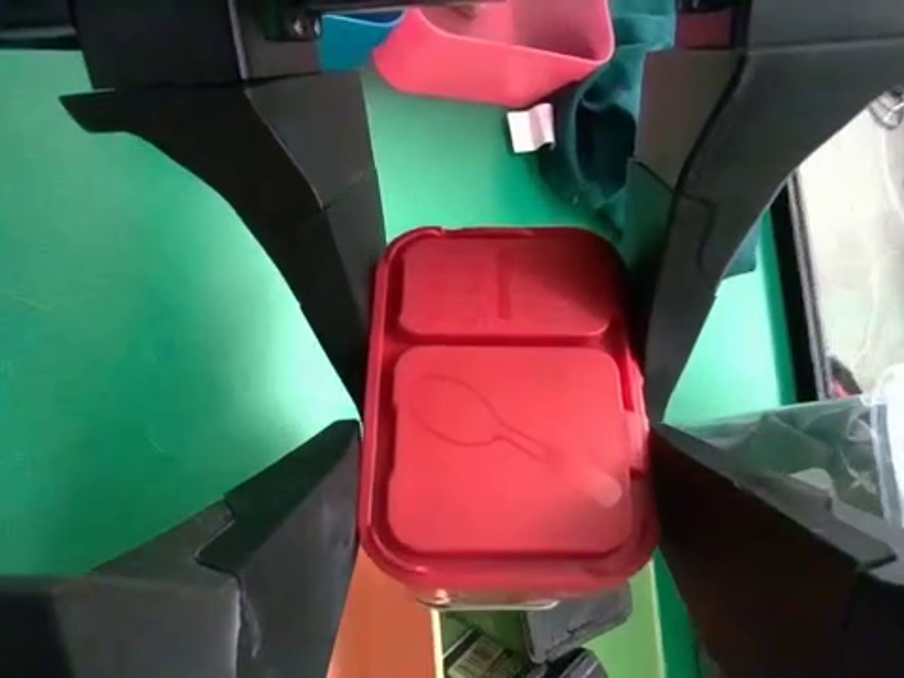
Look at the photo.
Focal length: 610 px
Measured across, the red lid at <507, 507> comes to 46 millimetres.
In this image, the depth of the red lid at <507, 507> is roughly 94 millimetres.
